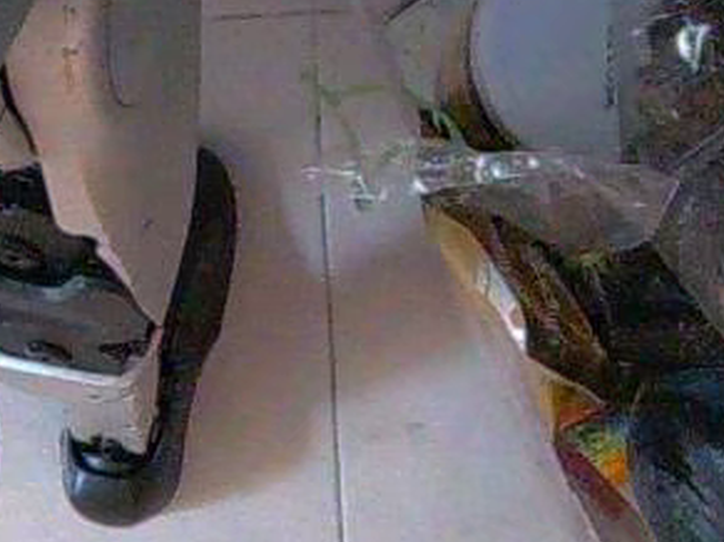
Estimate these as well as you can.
How far back from the lens is pixel (712, 471)?
a) 19.6 cm b) 9.0 cm
b)

Which object has the greater depth, pixel (401, 488) or pixel (43, 118)?
a) pixel (43, 118) b) pixel (401, 488)
b)

Which has the larger distance to the camera, pixel (70, 125) or pixel (43, 364)?
a) pixel (70, 125) b) pixel (43, 364)
b)

Estimate the real-world distance between pixel (401, 488) and pixel (70, 125).
a) 136.5 cm b) 72.3 cm c) 257.5 cm d) 38.3 cm
d)

Guess how far pixel (269, 70) is from the lens.
a) 112.9 cm b) 57.4 cm c) 80.5 cm d) 41.0 cm
b)

Along the viewing direction, how far away is pixel (411, 312)?
a) 92.3 cm b) 148.7 cm c) 239.6 cm d) 57.3 cm
d)

